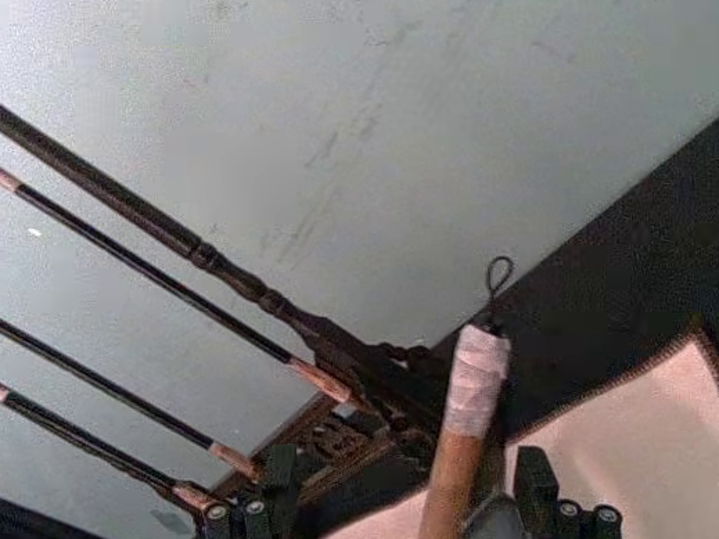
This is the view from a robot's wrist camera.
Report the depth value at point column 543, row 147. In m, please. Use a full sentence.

From the viewpoint of this photo, point column 543, row 147 is 0.369 metres away.

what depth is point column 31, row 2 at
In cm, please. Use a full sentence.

From the lens, point column 31, row 2 is about 39.2 centimetres away.

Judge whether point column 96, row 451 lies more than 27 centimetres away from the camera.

yes

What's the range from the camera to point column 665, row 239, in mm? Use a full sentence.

Point column 665, row 239 appears at a camera distance of 303 millimetres.

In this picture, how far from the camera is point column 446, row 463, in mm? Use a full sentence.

The distance from the camera to point column 446, row 463 is 165 millimetres.

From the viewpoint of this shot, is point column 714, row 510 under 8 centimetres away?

no

